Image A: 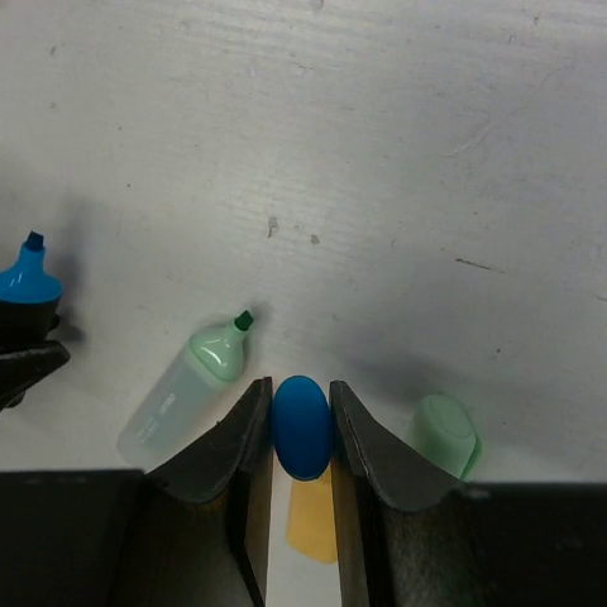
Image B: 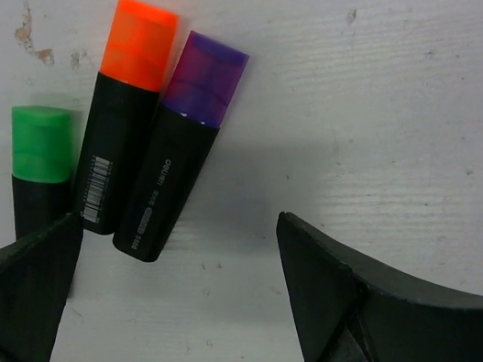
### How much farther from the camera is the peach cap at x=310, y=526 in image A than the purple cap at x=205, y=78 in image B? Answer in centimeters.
3.7 centimeters

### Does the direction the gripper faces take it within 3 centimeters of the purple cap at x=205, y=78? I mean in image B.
no

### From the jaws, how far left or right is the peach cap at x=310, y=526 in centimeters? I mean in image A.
0.3 centimeters right

